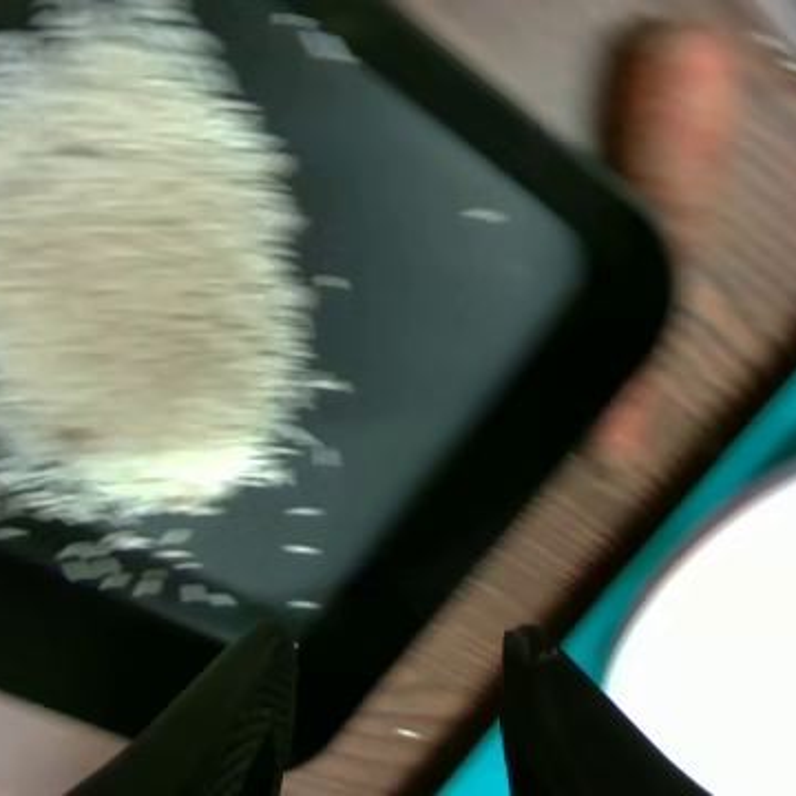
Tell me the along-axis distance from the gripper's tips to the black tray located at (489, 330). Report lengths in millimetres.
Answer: 119
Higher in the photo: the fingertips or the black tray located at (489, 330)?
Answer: the black tray located at (489, 330)
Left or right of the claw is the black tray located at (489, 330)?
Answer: right
